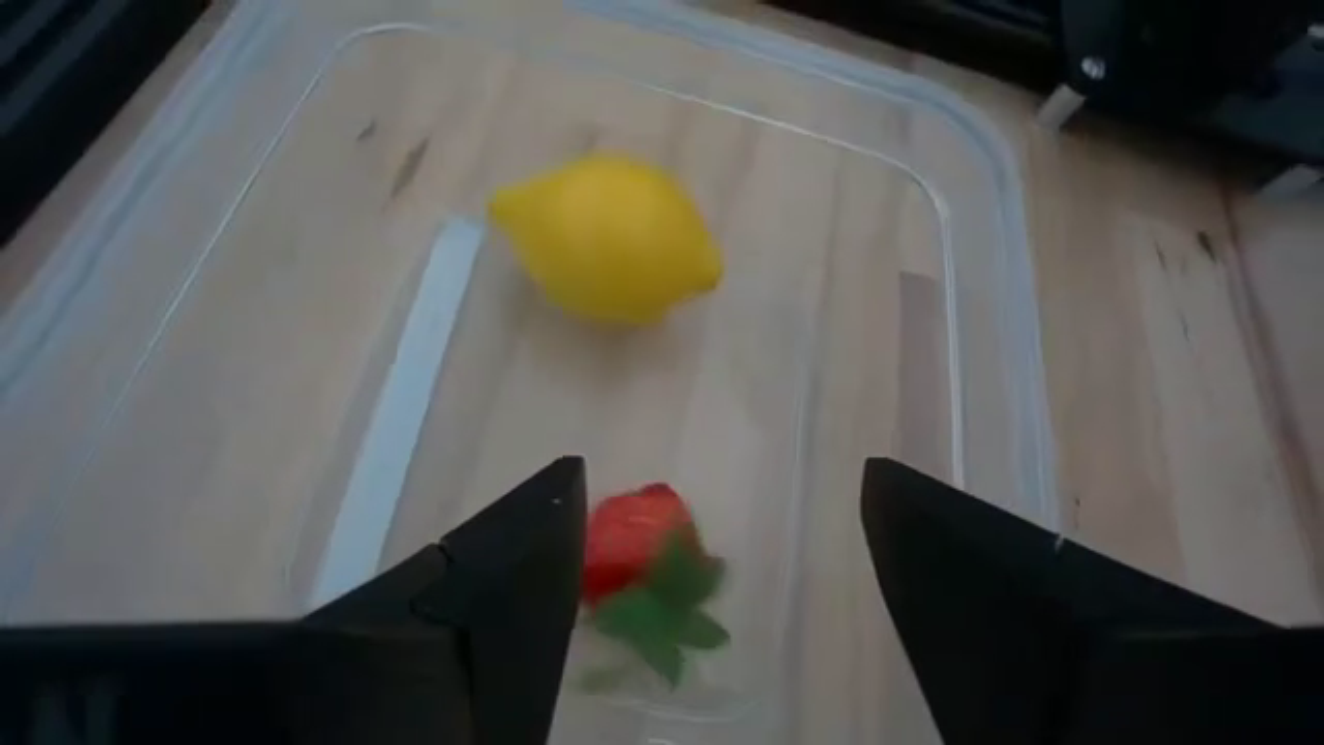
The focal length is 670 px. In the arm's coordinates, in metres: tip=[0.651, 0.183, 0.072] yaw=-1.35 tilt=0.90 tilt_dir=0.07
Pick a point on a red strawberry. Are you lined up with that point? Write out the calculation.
Red strawberry: at (636, 547)
Spot straight below the gripper: (666, 584)
Gap right in the image ~ -0.008 m
Gap up in the image ~ 0.008 m
Image right, in the arm's axes = (cos(yaw), sin(yaw)) = (cos(-1.35), sin(-1.35)) = (0.219, -0.976)
Image up, in the arm's axes = (-sin(yaw), cos(yaw)) = (0.976, 0.219)
Move = gap right * image right + gap up * image up = -0.008 * (0.219, -0.976) + 0.008 * (0.976, 0.219) = (0.006, 0.010) m
Goal = tip + move = (0.651, 0.183) + (0.006, 0.010) = (0.657, 0.193) m
Distance to move = sqrt(0.006**2 + 0.010**2) = 0.012 m
Lined up (within 0.02 m)? 0.012 < 0.02, so yes
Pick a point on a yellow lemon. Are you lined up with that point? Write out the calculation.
Yellow lemon: at (605, 232)
Spot straight below the gripper: (666, 584)
Gap right in the image ~ -0.022 m
Gap up in the image ~ 0.078 m
Image right, in the arm's axes = (cos(yaw), sin(yaw)) = (cos(-1.35), sin(-1.35)) = (0.219, -0.976)
Image up, in the arm's axes = (-sin(yaw), cos(yaw)) = (0.976, 0.219)
Move = gap right * image right + gap up * image up = -0.022 * (0.219, -0.976) + 0.078 * (0.976, 0.219) = (0.071, 0.039) m
Goal = tip + move = (0.651, 0.183) + (0.071, 0.039) = (0.722, 0.222) m
Distance to move = sqrt(0.071**2 + 0.039**2) = 0.081 m
Lined up (within 0.02 m)? 0.081 >= 0.02, so no
